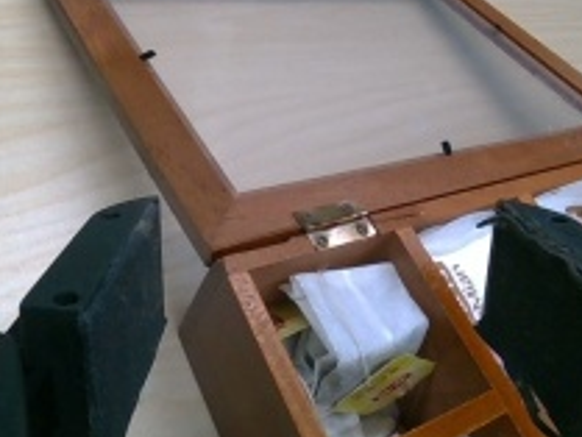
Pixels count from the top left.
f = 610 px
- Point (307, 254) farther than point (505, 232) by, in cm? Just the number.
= 7.6
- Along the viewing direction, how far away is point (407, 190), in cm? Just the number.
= 21.2
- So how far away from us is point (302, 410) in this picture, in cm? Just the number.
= 14.9
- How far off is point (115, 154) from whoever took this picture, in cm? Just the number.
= 23.5
